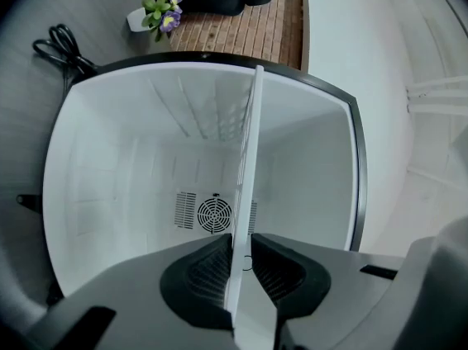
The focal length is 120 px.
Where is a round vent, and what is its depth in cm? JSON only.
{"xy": [214, 213], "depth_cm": 27.3}
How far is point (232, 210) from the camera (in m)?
0.279
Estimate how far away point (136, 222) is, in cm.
25.3
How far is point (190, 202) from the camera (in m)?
0.277
